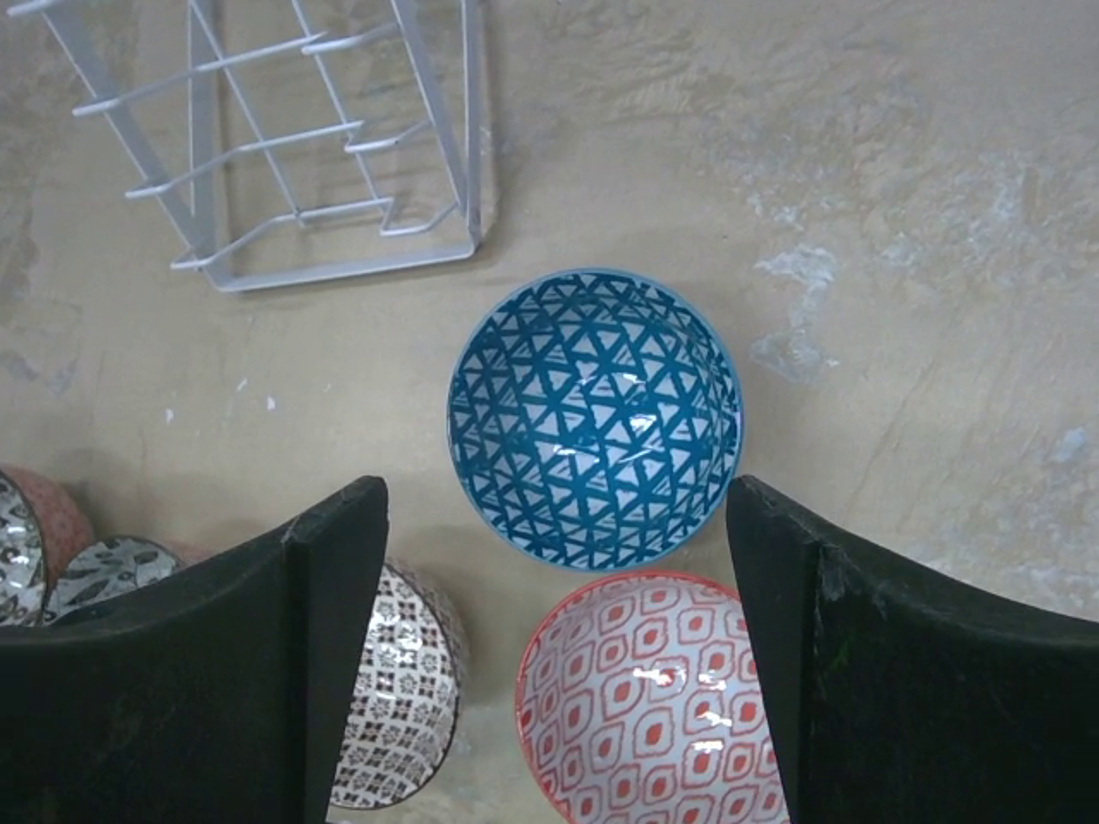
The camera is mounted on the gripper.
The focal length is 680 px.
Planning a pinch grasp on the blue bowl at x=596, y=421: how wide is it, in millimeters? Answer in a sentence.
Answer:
In reality, the blue bowl at x=596, y=421 is 116 millimeters wide.
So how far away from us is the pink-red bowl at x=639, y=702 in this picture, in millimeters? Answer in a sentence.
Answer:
From where the picture was taken, the pink-red bowl at x=639, y=702 is about 300 millimeters away.
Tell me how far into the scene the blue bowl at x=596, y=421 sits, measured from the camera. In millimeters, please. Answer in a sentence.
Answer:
The estimated depth of the blue bowl at x=596, y=421 from the camera is 306 millimeters.
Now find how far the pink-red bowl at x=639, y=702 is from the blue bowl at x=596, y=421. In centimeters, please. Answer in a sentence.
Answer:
The direct distance between the blue bowl at x=596, y=421 and the pink-red bowl at x=639, y=702 works out to 12.7 centimeters.
